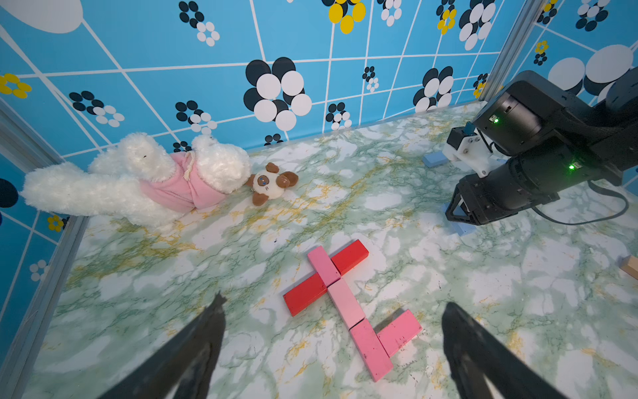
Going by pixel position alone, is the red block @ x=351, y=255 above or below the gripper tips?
The red block @ x=351, y=255 appears above the gripper tips in the photo.
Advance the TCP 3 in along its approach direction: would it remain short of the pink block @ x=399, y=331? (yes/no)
yes
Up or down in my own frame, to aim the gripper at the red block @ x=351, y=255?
Shift down.
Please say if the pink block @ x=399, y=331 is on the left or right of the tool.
Going by the photo, right.
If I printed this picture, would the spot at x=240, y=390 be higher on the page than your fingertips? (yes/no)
No.
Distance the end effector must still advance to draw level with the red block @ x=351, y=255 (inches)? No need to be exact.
9 in or so.
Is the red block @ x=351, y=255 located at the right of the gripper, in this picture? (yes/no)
yes
